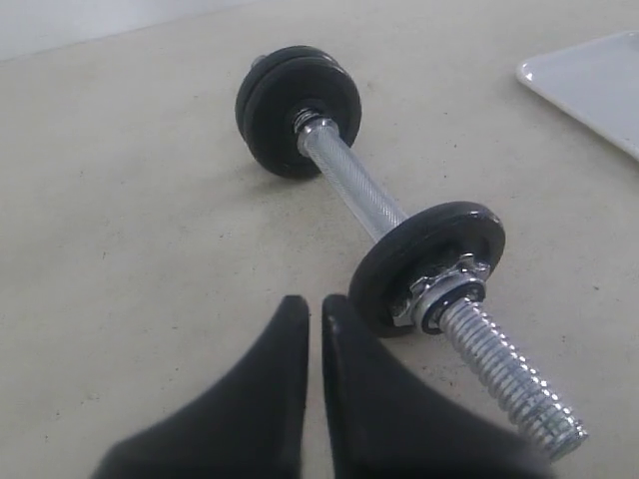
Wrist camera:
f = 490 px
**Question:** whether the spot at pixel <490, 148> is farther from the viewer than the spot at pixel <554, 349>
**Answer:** Yes.

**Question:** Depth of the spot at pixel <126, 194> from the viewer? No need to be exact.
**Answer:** ~33 cm.

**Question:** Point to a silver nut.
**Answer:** <439, 289>

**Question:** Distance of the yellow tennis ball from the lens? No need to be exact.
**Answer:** I don't see a yellow tennis ball.

